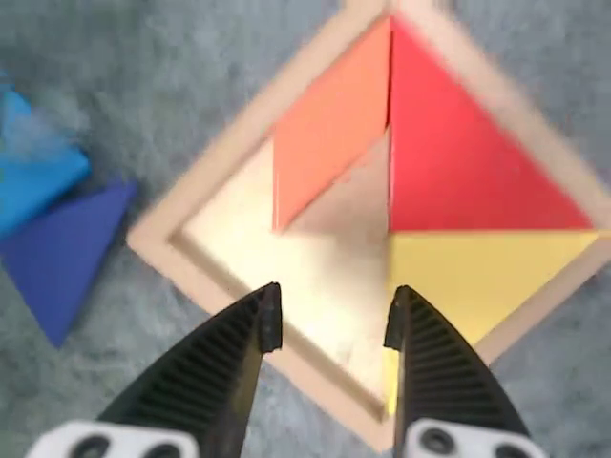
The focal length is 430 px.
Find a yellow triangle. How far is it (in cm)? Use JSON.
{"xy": [475, 277], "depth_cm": 15.2}
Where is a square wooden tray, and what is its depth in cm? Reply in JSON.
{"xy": [206, 238], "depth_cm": 15.2}
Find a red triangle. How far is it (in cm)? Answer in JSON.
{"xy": [461, 176], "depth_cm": 14.6}
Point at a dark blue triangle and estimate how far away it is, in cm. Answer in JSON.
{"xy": [52, 258], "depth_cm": 14.5}
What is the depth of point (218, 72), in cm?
14.2
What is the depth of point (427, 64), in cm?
13.9
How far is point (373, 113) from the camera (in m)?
0.143
